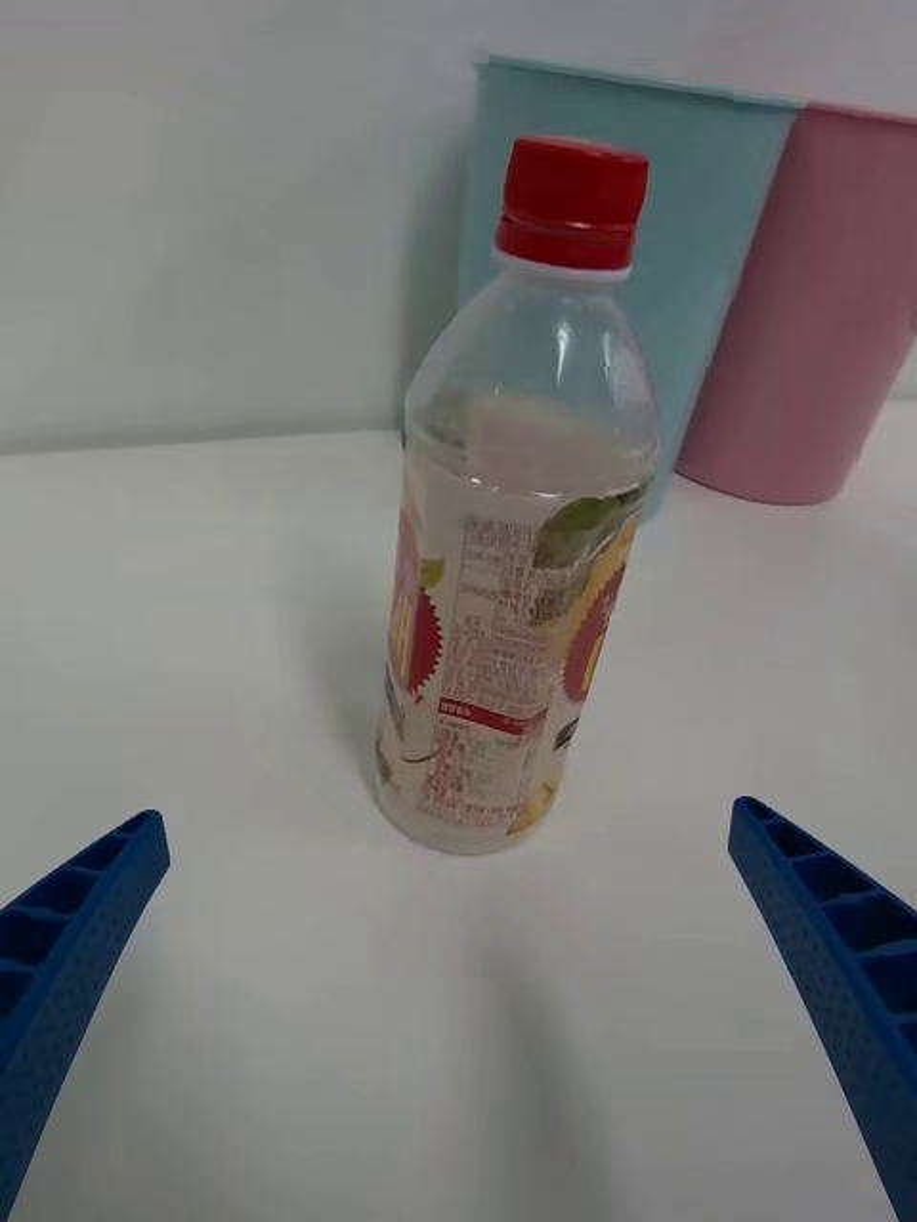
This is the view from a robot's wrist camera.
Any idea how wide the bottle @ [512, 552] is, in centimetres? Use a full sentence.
The real-world width of the bottle @ [512, 552] is close to 6.3 centimetres.
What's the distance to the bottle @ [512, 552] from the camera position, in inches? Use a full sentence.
The distance from the camera to the bottle @ [512, 552] is 7.3 inches.
